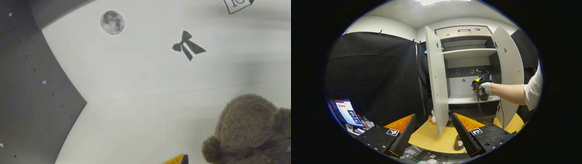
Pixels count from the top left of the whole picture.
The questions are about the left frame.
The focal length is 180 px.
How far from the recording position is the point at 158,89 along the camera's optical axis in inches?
11.63

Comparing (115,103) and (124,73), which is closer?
(124,73)

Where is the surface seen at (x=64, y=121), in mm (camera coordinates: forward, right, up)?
(308, -168, -81)

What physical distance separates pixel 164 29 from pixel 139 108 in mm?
159

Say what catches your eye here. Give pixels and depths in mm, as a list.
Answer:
- shoe cabinet [188,105]: 266 mm
- fuzzy brown slipper [251,141]: 88 mm
- cabinet shelf [122,133]: 269 mm

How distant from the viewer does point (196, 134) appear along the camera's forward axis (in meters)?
0.213

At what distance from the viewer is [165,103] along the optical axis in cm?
29.2

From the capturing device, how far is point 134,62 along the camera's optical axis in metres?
0.272

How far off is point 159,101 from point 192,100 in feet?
0.197

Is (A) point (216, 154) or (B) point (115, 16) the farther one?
(B) point (115, 16)

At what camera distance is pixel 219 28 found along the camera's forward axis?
199 mm

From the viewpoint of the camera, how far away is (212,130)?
208 millimetres

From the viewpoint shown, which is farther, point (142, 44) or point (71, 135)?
point (71, 135)

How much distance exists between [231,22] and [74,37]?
0.243 m

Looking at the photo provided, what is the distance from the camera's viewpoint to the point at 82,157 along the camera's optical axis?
0.253m

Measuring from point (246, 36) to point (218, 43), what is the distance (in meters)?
0.039

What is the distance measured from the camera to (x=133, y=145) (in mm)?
239

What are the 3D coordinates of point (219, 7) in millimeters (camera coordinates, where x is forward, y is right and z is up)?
(182, 83, 106)
